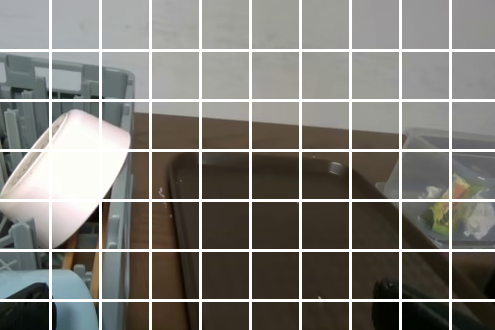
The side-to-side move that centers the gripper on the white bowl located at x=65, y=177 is 10.1 centimeters left.
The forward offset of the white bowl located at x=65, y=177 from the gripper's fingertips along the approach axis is 13.8 centimeters.
